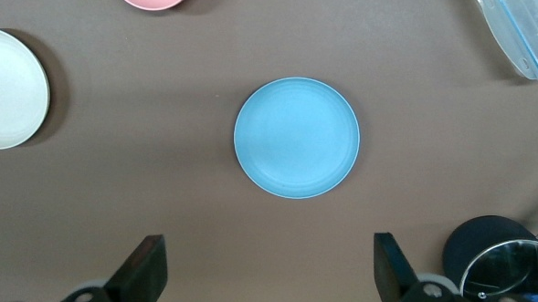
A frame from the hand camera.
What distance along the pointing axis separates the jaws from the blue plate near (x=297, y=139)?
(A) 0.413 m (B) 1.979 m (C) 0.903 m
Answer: A
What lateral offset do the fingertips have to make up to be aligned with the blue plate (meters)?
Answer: Right by 0.019 m.
